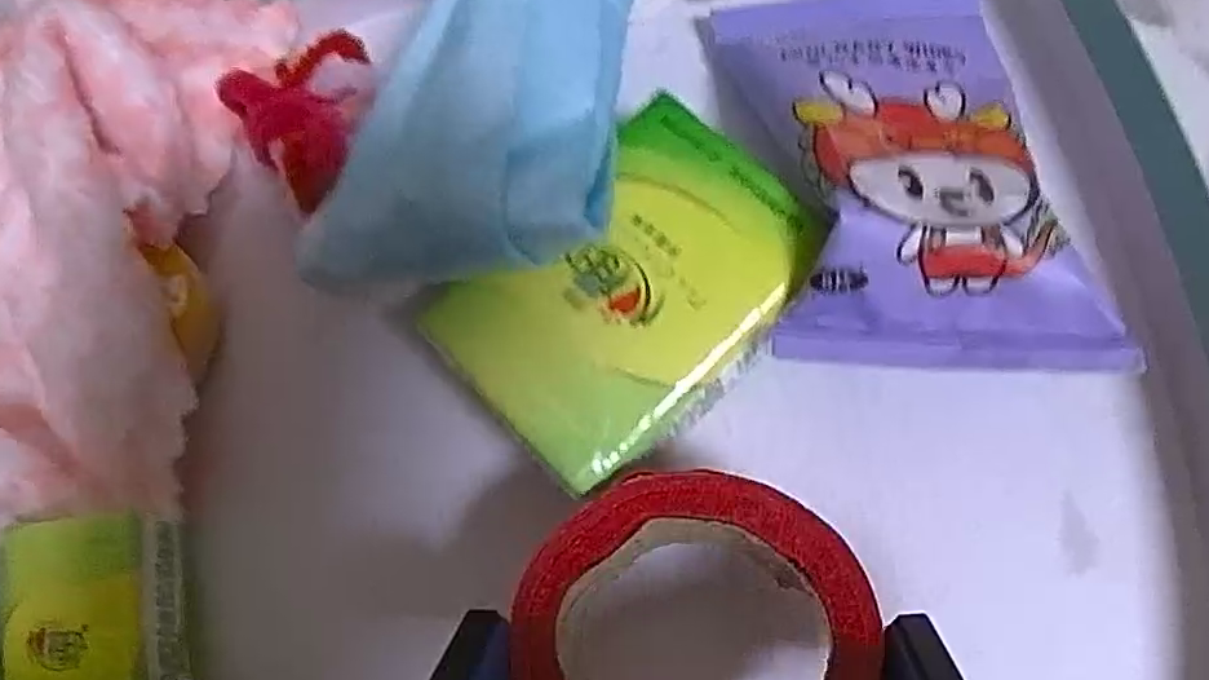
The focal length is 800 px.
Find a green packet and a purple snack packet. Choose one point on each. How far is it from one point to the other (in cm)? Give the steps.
Green packet: at (597, 350), depth ≈ 13.0 cm
Purple snack packet: at (948, 263), depth ≈ 12.1 cm
Gap across the image ≈ 5.8 cm
Depth gap = 13.0 − 12.1 = 0.9 cm
Total distance = √(gap across the image² + depth gap²) = √(5.8² + 0.9²) = 5.9 cm
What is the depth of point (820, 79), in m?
0.141
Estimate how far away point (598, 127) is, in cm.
10.9
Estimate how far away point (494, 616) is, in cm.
11.2
